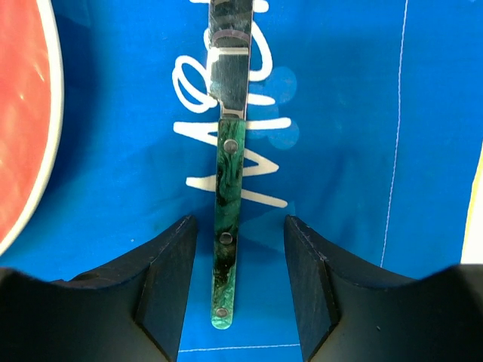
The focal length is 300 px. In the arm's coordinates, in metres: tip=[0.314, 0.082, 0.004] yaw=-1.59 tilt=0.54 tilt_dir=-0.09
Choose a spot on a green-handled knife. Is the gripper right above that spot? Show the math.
Green-handled knife: pixel (230, 15)
Spot straight below the gripper: (239, 221)
Gap right in the image ~ -0.003 m
Gap up in the image ~ 0.092 m
Image right, in the arm's axes = (cos(yaw), sin(yaw)) = (cos(-1.59), sin(-1.59)) = (-0.019, -1.000)
Image up, in the arm's axes = (-sin(yaw), cos(yaw)) = (1.000, -0.019)
Move = gap right * image right + gap up * image up = -0.003 * (-0.019, -1.000) + 0.092 * (1.000, -0.019) = (0.092, 0.001) m
Goal = tip + move = (0.314, 0.082) + (0.092, 0.001) = (0.406, 0.083) m
Distance to move = sqrt(0.092**2 + 0.001**2) = 0.092 m
Lined up (within 0.02 m)? 0.092 >= 0.02, so no
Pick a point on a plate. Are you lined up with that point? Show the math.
Plate: pixel (31, 59)
Spot straight below the gripper: (239, 221)
Gap right in the image ~ -0.073 m
Gap up in the image ~ 0.076 m
Image right, in the arm's axes = (cos(yaw), sin(yaw)) = (cos(-1.59), sin(-1.59)) = (-0.019, -1.000)
Image up, in the arm's axes = (-sin(yaw), cos(yaw)) = (1.000, -0.019)
Move = gap right * image right + gap up * image up = -0.073 * (-0.019, -1.000) + 0.076 * (1.000, -0.019) = (0.077, 0.072) m
Goal = tip + move = (0.314, 0.082) + (0.077, 0.072) = (0.391, 0.154) m
Distance to move = sqrt(0.077**2 + 0.072**2) = 0.105 m
Lined up (within 0.02 m)? 0.105 >= 0.02, so no
